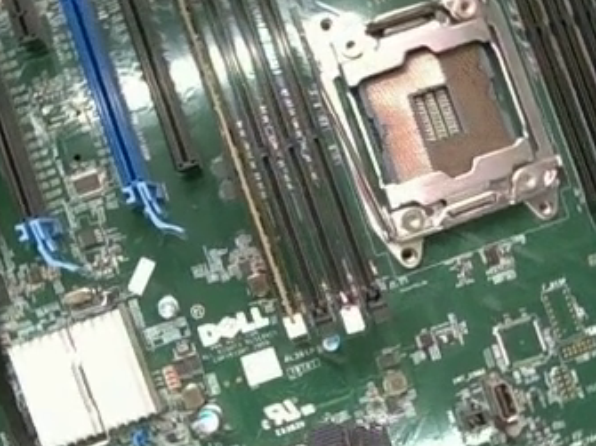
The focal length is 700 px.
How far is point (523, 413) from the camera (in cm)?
26.7
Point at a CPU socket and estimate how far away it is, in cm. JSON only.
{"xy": [436, 112], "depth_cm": 26.8}
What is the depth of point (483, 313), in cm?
26.8
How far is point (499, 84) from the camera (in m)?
0.270
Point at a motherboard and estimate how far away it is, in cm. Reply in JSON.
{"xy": [308, 137], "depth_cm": 26.4}
